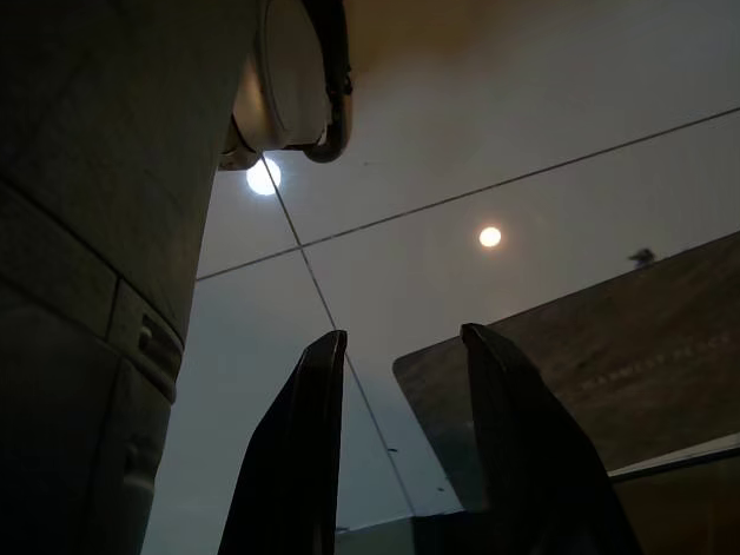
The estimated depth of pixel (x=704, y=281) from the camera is 66 cm.
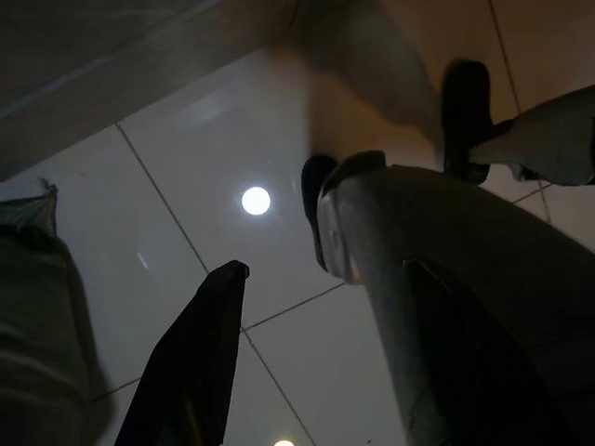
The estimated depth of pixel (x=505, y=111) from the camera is 61 cm.
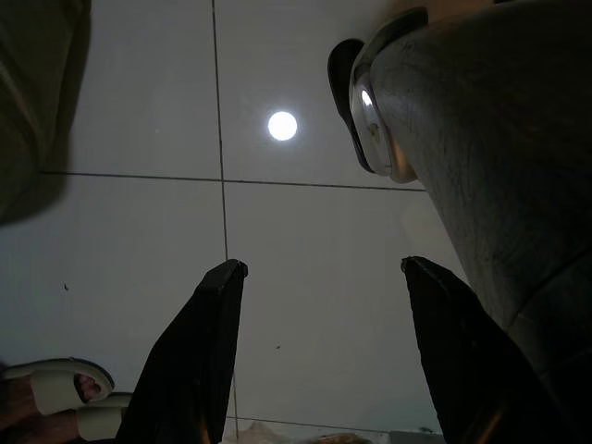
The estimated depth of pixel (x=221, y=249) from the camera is 71 cm.
